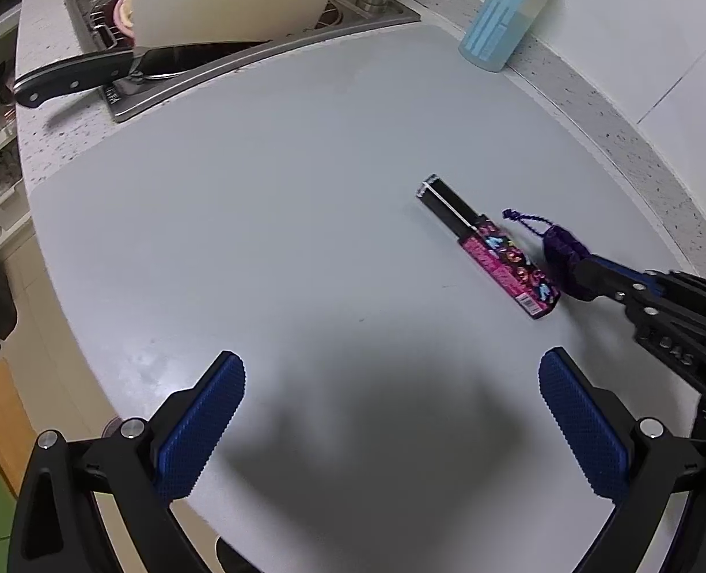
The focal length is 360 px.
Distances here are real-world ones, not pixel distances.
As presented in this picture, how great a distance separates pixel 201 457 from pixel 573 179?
392 millimetres

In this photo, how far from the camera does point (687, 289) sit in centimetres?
15.2

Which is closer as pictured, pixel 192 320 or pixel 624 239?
pixel 192 320

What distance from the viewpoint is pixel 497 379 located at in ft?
0.69

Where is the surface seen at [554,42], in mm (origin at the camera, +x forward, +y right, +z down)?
(315, 252, -309)

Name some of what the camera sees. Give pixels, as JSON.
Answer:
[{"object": "pink bowl", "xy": [124, 10]}, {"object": "black-handled knife", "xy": [72, 74]}]

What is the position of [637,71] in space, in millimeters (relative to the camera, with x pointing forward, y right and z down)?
(257, 334, -251)

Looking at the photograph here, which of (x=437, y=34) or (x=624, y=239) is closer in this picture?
(x=624, y=239)

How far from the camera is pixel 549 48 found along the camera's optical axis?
32.0 cm

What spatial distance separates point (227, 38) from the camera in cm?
27.6

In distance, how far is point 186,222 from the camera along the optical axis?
0.664 feet

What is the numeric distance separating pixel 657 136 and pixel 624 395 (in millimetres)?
325

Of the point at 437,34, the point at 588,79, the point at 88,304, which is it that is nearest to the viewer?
the point at 88,304

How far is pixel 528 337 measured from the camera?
226 millimetres

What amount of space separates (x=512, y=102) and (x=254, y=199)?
315 millimetres

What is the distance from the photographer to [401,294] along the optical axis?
8.55 inches

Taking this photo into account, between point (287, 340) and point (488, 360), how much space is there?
12.5 centimetres

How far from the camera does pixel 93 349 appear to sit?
161 millimetres
